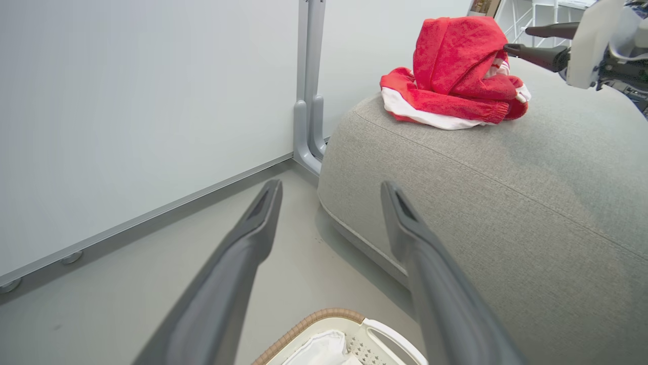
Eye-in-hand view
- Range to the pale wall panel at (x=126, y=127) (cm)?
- About 42.9 cm
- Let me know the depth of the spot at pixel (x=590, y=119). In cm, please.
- About 40.9 cm
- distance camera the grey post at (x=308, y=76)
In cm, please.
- About 66.1 cm
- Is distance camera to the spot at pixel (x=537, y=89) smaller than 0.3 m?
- No
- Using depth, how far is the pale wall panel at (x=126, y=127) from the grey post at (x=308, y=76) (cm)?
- About 43.8 cm
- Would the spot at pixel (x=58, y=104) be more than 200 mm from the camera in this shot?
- Yes
